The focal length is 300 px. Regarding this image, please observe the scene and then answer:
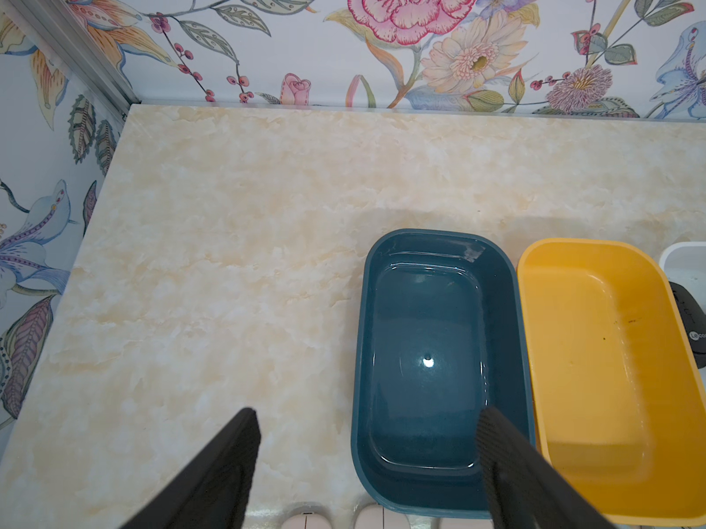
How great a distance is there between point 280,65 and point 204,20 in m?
0.102

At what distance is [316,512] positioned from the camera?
300 millimetres

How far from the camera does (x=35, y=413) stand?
1.103ft

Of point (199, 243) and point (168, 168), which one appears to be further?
point (168, 168)

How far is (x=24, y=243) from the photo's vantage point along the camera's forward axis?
38.0 cm

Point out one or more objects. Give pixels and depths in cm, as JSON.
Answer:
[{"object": "teal bin", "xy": [360, 366], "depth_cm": 28.1}, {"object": "table", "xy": [225, 229], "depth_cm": 40.5}]

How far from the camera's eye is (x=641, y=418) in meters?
0.308

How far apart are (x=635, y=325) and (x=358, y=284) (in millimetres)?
325

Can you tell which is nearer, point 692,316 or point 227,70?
point 692,316

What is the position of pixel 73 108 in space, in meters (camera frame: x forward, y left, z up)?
(0.435, 0.389, 0.205)

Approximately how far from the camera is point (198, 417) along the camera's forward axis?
0.331 m

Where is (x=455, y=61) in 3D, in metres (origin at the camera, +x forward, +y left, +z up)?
(0.422, -0.151, 0.280)

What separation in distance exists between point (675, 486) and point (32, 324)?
28.32 inches

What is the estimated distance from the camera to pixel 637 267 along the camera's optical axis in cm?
31.5

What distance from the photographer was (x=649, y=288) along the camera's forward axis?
30.8cm

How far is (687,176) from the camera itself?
16.61 inches

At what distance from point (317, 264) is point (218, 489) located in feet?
1.037
